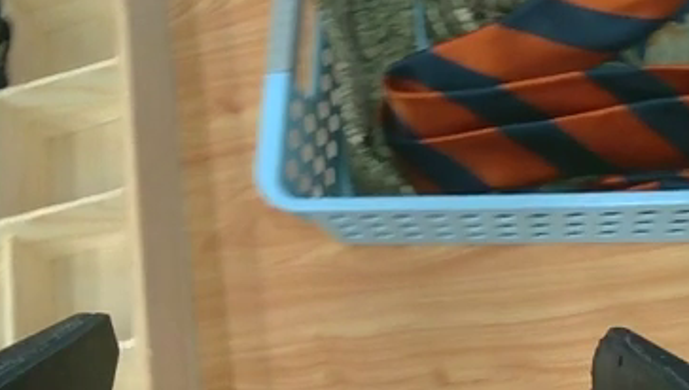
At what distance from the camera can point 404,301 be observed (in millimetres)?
402

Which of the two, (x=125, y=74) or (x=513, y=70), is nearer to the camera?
(x=513, y=70)

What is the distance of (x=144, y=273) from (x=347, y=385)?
0.111 metres

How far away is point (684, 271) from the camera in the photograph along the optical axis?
0.373m

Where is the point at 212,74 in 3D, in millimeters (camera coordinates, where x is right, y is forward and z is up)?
(-76, 480, 69)

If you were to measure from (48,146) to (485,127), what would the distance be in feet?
0.831

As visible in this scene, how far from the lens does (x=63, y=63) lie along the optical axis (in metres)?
0.478

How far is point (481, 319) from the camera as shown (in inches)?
15.32

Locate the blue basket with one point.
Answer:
[646, 220]

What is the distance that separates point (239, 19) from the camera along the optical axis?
1.607ft

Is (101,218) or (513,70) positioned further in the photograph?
(101,218)

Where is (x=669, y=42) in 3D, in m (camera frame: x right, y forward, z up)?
(0.148, 0.366, 0.069)

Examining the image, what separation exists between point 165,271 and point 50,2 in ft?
0.599

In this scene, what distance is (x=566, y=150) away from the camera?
366mm

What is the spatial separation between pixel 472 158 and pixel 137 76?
18.5cm

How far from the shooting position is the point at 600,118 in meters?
0.357

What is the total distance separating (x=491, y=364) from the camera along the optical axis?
380 millimetres

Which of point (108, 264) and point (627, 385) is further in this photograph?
point (108, 264)
